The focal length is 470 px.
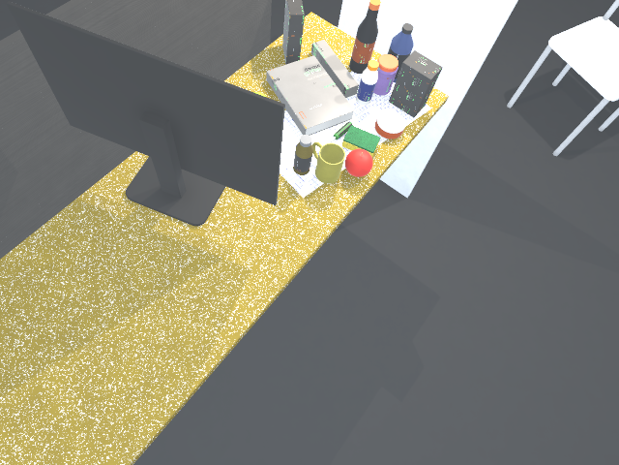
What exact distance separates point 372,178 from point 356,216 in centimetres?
96.7

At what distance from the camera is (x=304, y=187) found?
1254mm

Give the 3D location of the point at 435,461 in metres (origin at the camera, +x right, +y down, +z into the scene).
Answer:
(0.483, 0.875, 1.795)

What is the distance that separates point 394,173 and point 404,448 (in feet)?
3.94

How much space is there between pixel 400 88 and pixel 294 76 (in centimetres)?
31.3

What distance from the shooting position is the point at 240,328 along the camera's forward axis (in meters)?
1.06

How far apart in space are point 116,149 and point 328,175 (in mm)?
702

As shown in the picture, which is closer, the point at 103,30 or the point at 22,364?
the point at 22,364

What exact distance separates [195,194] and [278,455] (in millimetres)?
1092

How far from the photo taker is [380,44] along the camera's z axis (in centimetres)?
177.5

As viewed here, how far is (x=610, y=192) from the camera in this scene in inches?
97.84

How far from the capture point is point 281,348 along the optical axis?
1.93 m

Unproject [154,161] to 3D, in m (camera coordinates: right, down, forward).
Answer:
(-0.357, -0.163, 1.078)

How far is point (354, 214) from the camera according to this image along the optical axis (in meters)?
2.26

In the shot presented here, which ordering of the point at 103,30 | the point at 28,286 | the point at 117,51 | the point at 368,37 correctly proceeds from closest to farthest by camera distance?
the point at 117,51
the point at 28,286
the point at 103,30
the point at 368,37

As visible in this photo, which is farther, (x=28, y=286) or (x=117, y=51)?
(x=28, y=286)

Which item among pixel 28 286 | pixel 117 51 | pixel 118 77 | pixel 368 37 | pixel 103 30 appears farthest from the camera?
pixel 368 37

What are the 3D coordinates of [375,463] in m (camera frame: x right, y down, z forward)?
(0.250, 0.870, 1.770)

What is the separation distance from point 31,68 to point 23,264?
0.45 metres

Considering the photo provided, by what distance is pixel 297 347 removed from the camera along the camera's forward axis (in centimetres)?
193.8

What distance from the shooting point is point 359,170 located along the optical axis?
1.24m

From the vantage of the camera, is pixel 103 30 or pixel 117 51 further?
pixel 103 30

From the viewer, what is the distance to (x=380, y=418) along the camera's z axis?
1.84 m
